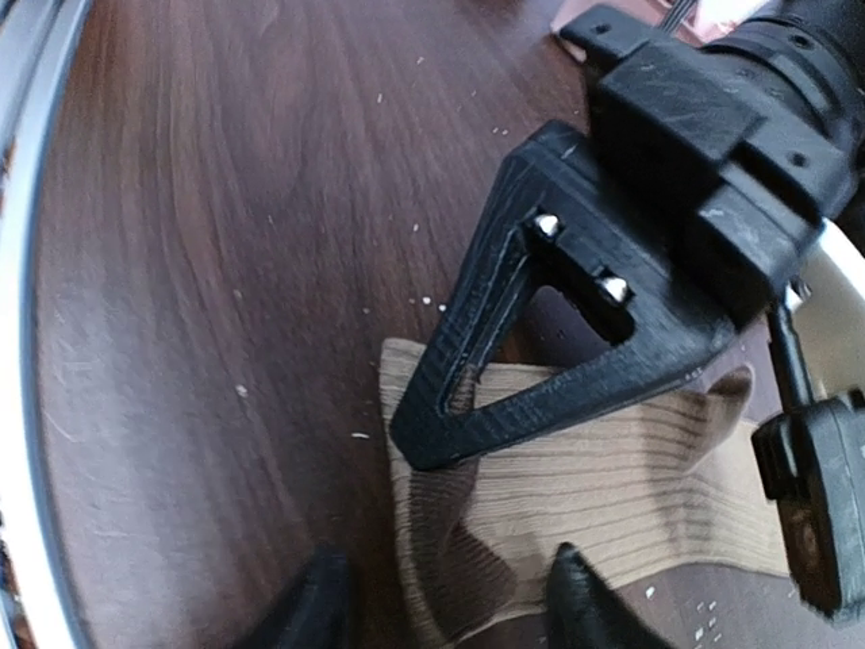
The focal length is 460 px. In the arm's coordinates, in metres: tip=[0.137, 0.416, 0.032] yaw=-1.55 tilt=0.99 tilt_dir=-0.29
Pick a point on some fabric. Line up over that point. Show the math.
Fabric: pixel (650, 486)
Where the gripper would land: (413, 565)
Gap right in the image ≈ 0.095 m
Gap up in the image ≈ 0.022 m
Image right, in the arm's axes = (cos(yaw), sin(yaw)) = (cos(-1.55), sin(-1.55)) = (0.021, -1.000)
Image up, in the arm's axes = (-sin(yaw), cos(yaw)) = (1.000, 0.021)
Move = gap right * image right + gap up * image up = 0.095 * (0.021, -1.000) + 0.022 * (1.000, 0.021) = (0.024, -0.095) m
New position = tip + move = (0.137, 0.416) + (0.024, -0.095) = (0.161, 0.321) m
Distance to move = sqrt(0.024^2 + (-0.095)^2) = 0.098 m
Already lined up (within 0.02 m)? 0.098 >= 0.02, so no
